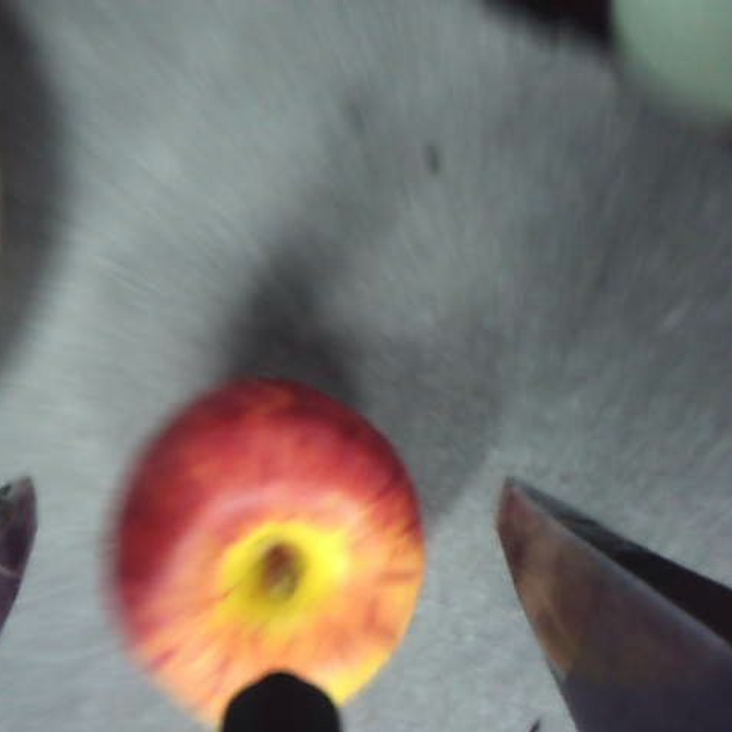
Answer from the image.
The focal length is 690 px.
**Gripper aimed at the apple seen at 269,548, within 3 cm? Reply YES or NO.**
YES.

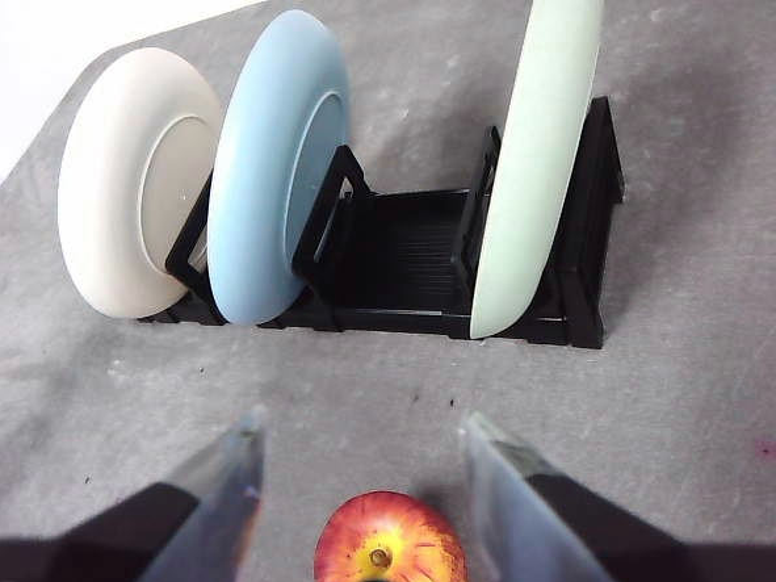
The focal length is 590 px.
**Gripper aimed at the blue plate seen at 284,130, within 4 cm? Reply YES or NO.**
NO.

